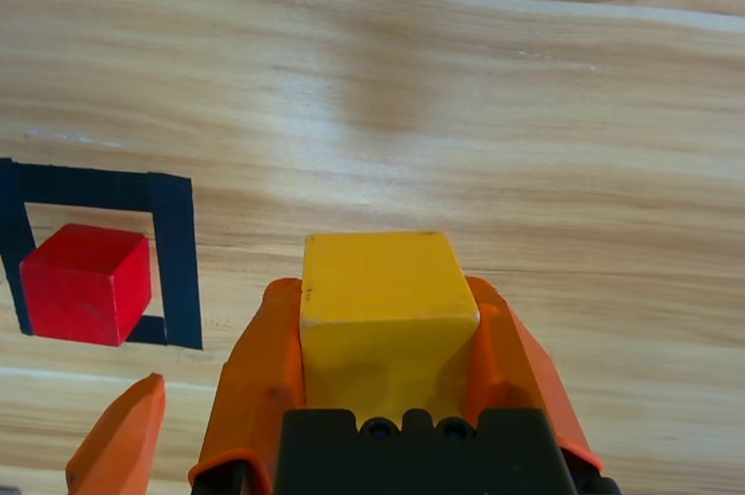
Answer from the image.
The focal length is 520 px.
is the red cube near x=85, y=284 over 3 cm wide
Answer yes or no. yes
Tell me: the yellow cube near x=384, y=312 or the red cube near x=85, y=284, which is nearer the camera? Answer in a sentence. Looking at the yellow cube near x=384, y=312 and the red cube near x=85, y=284, what sits nearer the lens is the yellow cube.
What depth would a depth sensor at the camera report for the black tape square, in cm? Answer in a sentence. The picture puts the black tape square at a depth of 25.8 cm.
